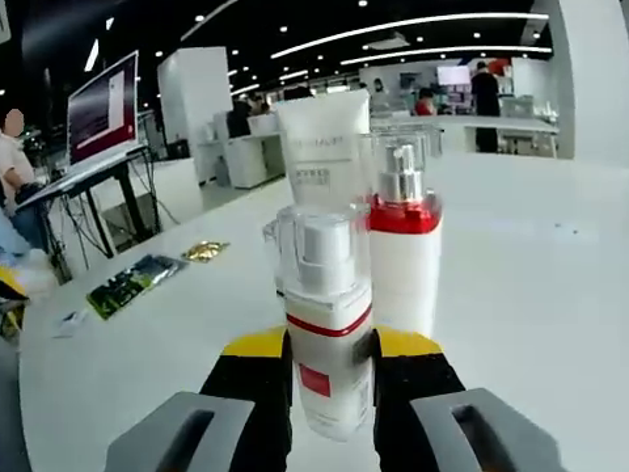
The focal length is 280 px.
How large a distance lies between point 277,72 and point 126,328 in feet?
19.660

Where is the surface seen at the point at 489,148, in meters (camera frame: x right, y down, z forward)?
(2.072, -0.997, 2.696)

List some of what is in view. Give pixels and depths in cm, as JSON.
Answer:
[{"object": "red-collared bottle", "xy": [405, 247], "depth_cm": 12.4}, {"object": "white table", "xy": [565, 279], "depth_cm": 20.7}, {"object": "pump bottle", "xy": [326, 325], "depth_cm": 9.4}, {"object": "white tube", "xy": [324, 155], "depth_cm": 14.8}]

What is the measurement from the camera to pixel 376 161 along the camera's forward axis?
0.433ft

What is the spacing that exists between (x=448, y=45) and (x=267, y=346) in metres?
5.963

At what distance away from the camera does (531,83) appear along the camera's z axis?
10.497 feet

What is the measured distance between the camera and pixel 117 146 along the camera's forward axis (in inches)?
20.28

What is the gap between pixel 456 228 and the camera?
0.369 m

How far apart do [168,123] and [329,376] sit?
519.8 centimetres

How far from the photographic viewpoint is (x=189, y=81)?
365.0 centimetres

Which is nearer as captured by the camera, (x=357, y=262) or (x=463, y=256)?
(x=357, y=262)

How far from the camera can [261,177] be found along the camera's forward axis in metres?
3.814

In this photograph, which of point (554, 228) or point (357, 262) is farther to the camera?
point (554, 228)

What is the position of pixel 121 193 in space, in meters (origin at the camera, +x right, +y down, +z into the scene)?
(-1.259, -0.240, 1.466)

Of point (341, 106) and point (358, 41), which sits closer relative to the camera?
point (341, 106)

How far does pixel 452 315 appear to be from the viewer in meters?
0.221

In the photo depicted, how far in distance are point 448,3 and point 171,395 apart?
4.949m

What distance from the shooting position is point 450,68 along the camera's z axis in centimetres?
386.9
